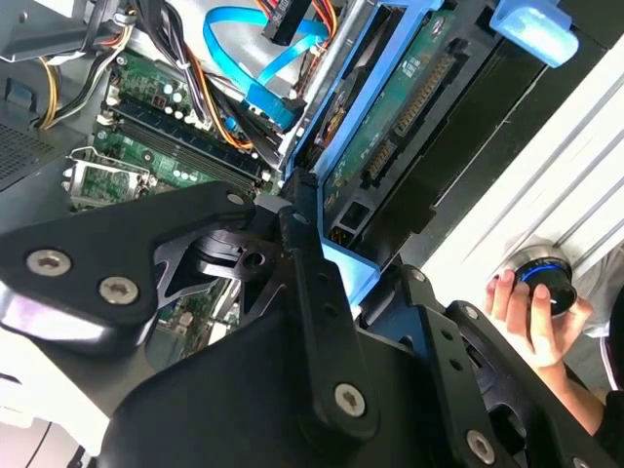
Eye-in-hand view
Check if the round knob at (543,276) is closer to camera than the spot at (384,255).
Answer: no
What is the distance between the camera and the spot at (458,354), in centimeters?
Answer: roughly 8.6 centimeters
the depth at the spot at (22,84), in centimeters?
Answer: roughly 34.0 centimeters
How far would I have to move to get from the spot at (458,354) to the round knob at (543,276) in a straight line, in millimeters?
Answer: roughly 383 millimeters
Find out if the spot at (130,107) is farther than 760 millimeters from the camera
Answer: no
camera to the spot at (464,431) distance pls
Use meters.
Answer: roughly 0.067 meters
